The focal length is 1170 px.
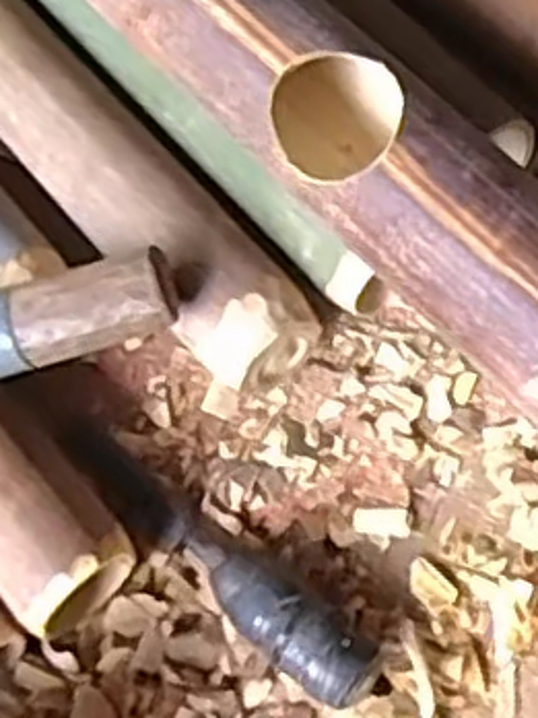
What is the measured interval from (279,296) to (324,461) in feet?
0.288

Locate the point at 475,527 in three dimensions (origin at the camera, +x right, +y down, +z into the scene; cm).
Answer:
(10.1, 8.1, 57.6)

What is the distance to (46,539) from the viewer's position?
0.541 metres

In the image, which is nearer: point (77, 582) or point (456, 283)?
point (456, 283)

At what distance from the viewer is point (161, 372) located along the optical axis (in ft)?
2.036

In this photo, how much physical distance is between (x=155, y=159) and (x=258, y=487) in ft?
0.572

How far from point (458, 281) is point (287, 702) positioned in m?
0.218

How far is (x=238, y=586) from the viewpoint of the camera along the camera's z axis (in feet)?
1.831

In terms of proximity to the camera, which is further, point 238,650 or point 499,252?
point 238,650

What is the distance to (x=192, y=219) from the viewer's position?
1.906 feet

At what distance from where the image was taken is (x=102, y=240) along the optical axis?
60.4 cm

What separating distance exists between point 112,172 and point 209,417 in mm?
133

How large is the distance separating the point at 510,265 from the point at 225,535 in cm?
20.7

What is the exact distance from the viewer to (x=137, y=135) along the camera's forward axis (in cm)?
61.4

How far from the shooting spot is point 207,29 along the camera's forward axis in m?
0.531

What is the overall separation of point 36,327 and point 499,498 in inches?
9.28

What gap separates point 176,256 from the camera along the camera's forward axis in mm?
575

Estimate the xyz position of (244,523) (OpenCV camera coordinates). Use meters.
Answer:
(-0.011, 0.079, 0.589)

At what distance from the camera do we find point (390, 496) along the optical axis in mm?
584

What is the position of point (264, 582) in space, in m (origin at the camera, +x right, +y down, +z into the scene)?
(0.000, 0.101, 0.554)
